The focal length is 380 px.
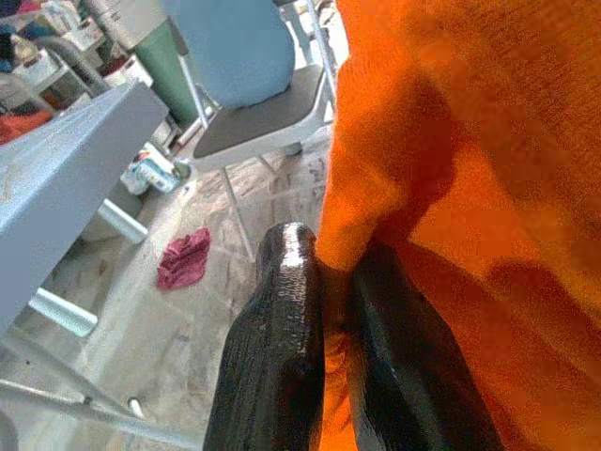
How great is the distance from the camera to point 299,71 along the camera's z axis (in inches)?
43.59

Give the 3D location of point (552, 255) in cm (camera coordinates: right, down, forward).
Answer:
(4.8, 0.6, 7.2)

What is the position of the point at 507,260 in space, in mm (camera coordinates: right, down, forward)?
(47, 8, 86)

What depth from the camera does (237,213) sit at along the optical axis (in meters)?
1.237

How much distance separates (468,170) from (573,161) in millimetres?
20

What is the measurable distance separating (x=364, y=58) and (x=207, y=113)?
1260 millimetres

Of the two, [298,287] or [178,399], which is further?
[178,399]

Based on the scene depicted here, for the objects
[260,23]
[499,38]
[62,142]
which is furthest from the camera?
[260,23]

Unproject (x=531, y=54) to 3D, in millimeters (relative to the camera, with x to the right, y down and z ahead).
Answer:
(37, -27, 61)

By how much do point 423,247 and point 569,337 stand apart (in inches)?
1.46

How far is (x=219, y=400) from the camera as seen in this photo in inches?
2.25

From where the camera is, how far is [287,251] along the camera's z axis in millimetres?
76

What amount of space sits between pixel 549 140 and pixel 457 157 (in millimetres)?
18

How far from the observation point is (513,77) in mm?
62

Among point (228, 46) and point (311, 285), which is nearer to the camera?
point (311, 285)

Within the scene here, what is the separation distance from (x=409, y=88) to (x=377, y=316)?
0.038m

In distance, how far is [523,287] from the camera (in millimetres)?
86

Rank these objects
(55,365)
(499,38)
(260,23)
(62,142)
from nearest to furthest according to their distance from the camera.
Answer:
(499,38) → (62,142) → (55,365) → (260,23)

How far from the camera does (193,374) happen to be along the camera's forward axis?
3.518 feet

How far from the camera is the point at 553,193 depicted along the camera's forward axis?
0.216ft

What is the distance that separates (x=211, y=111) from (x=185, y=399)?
86.6cm

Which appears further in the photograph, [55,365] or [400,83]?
[55,365]

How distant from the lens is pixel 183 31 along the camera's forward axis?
103.4 cm
